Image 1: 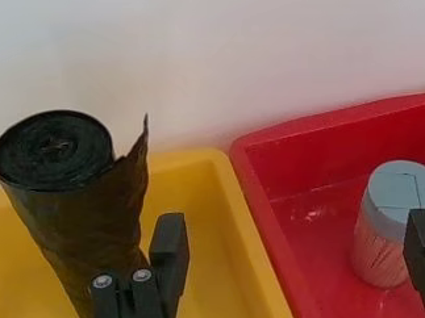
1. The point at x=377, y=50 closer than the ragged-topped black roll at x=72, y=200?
No
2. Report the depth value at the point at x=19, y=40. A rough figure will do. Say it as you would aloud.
Twenty-eight centimetres
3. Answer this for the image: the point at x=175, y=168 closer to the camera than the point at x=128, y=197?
No
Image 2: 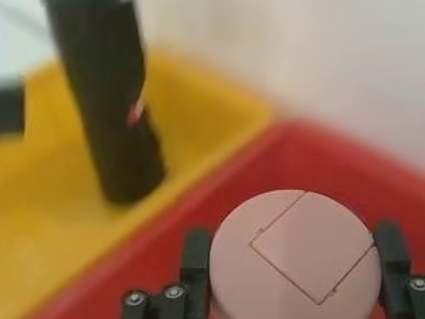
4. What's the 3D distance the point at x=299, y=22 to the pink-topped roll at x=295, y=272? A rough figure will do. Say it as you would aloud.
Twenty-three centimetres
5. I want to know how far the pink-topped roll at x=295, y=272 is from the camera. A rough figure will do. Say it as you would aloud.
Sixteen centimetres
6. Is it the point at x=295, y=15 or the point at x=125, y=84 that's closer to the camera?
The point at x=125, y=84
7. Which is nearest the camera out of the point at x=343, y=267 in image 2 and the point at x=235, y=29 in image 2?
The point at x=343, y=267 in image 2
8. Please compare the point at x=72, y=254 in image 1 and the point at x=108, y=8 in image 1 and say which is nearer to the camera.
The point at x=72, y=254 in image 1
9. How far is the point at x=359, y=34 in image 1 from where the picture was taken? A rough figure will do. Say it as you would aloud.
Thirty-four centimetres
